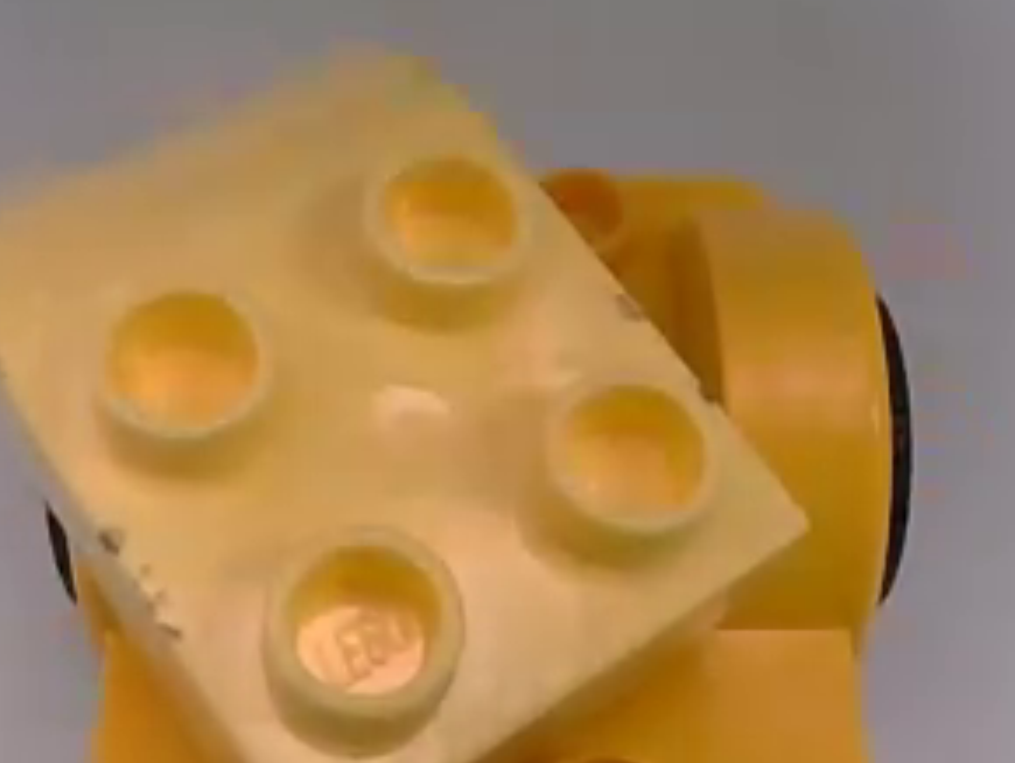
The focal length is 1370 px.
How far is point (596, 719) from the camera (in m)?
0.090
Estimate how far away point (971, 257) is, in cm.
13.7
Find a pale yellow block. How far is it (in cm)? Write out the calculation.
Position in the image: (369, 484)
Endpoints: (102, 583), (589, 246)
Size in pixels = √((589 − 102)² + (583 − 246)²) = 592 px
Actual size ≈ 3.3 cm
Depth = focal length × actual size ÷ size in pixels = 1370 × 3.3 ÷ 592 = 7.6 cm
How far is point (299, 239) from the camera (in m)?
0.078
